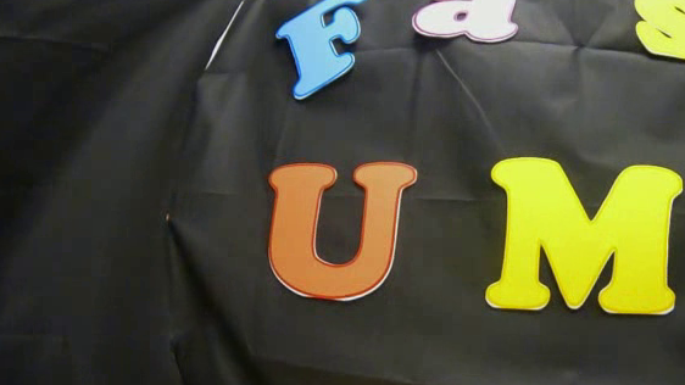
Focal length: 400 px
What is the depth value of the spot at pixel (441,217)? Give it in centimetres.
63.0 cm
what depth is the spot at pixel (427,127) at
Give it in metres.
0.683 m
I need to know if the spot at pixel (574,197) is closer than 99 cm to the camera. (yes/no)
yes
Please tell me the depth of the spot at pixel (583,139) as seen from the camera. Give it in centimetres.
56.9 cm
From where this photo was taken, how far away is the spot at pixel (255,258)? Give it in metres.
0.714 m
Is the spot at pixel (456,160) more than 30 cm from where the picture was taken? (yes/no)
yes
